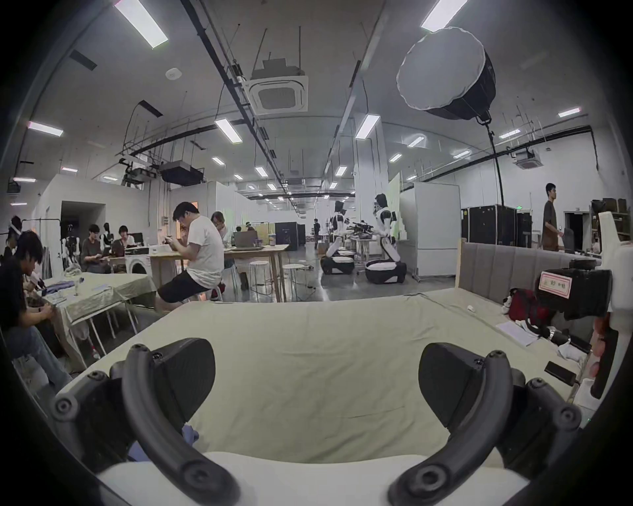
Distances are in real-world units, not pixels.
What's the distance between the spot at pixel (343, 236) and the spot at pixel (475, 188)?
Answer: 236.7 inches
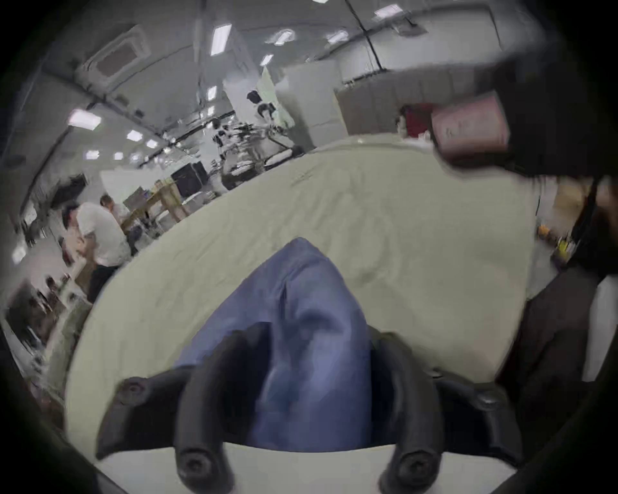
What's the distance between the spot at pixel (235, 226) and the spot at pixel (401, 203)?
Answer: 15.2 inches
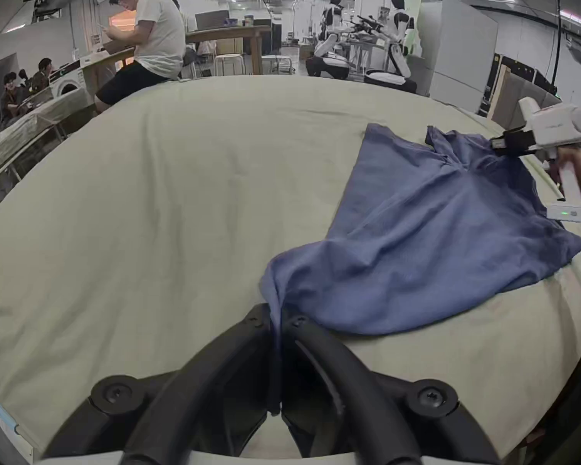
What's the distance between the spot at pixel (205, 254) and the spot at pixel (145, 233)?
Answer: 3.1 inches
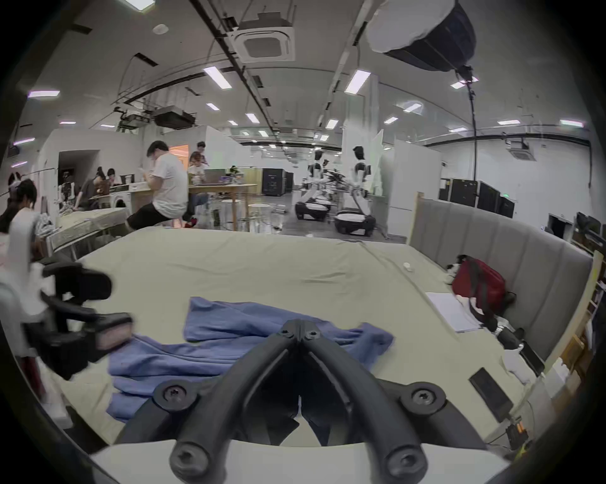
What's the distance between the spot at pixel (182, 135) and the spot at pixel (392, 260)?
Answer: 318.9 inches
